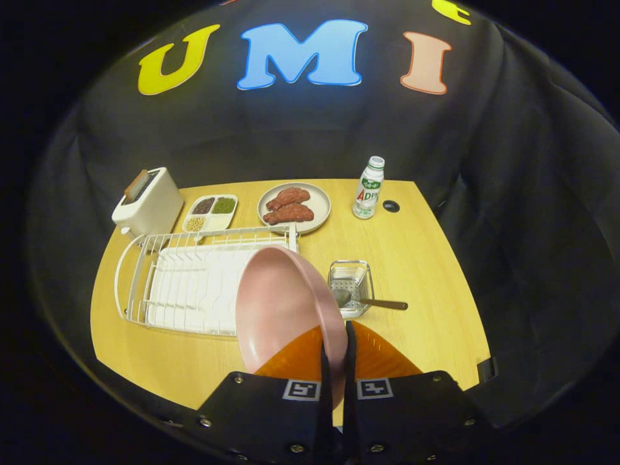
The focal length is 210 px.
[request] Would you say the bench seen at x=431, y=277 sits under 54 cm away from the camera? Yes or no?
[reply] Yes.
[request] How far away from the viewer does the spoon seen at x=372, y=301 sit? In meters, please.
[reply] Roughly 0.305 m from the viewpoint.
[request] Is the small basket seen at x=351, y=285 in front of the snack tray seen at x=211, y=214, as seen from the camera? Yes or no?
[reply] Yes.
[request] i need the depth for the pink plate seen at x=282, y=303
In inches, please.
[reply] That's 8.1 in.
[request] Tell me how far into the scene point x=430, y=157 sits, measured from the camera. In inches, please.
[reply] That's 24.9 in.
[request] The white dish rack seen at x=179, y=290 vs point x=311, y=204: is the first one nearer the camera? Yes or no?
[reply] Yes.
